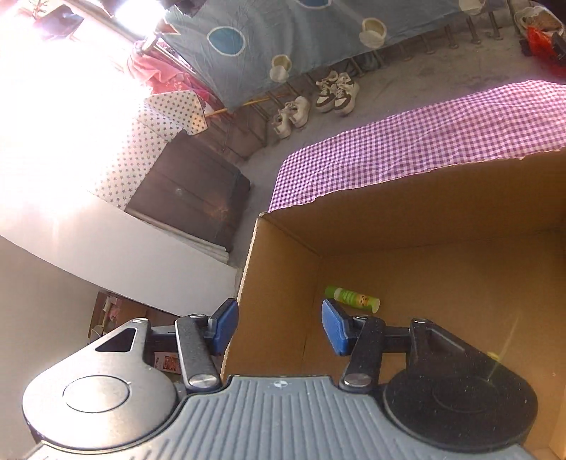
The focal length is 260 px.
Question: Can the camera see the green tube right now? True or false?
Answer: True

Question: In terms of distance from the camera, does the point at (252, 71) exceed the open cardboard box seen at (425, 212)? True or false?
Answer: True

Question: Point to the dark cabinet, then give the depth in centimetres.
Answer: (191, 191), 114 cm

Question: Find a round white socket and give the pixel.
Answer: This image doesn't seem to have a round white socket in it.

